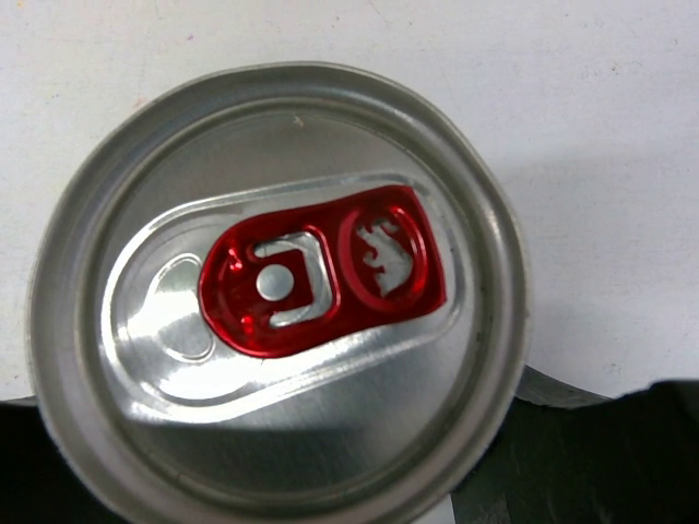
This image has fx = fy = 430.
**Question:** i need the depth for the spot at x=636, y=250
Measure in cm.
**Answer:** 17.4 cm

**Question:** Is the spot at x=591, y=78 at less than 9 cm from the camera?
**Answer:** No

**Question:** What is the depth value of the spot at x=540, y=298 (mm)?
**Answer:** 173 mm

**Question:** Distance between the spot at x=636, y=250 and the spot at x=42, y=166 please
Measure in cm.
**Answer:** 26.8 cm

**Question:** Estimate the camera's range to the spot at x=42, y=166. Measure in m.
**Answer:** 0.201 m

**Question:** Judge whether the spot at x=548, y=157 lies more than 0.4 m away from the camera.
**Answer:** No

